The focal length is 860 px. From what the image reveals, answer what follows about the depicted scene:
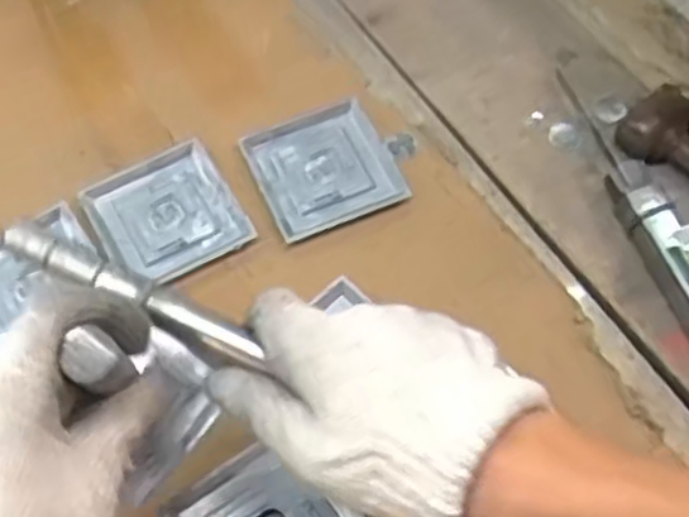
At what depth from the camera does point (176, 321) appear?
0.39 m

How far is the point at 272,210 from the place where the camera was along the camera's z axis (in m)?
0.56

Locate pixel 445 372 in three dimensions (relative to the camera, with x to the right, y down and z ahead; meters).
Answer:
(0.041, 0.046, 0.350)

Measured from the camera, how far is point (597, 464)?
0.33 m

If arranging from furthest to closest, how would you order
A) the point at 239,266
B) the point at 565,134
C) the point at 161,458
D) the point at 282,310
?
the point at 565,134 > the point at 239,266 > the point at 161,458 > the point at 282,310

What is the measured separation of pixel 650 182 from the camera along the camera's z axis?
57.1 cm

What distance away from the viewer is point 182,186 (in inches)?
22.40

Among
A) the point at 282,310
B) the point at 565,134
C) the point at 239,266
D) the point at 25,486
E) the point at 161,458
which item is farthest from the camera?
the point at 565,134

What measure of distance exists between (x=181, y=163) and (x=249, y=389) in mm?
243

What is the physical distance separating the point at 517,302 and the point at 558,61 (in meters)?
0.21

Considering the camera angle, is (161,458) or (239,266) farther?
(239,266)

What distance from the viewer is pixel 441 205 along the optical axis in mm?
570

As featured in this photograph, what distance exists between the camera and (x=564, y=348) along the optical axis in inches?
20.70

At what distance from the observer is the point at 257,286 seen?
1.770 feet

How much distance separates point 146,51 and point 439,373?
1.287 ft

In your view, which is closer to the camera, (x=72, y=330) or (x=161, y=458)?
(x=72, y=330)

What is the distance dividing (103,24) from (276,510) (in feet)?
1.26

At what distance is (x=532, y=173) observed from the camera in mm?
587

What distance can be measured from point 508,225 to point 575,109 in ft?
0.35

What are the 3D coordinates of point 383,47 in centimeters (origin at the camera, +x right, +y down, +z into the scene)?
(2.9, -15.8, 64.5)

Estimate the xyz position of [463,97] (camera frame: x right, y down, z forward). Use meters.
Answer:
(0.085, -0.115, 0.621)

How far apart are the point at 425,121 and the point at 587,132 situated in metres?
0.11
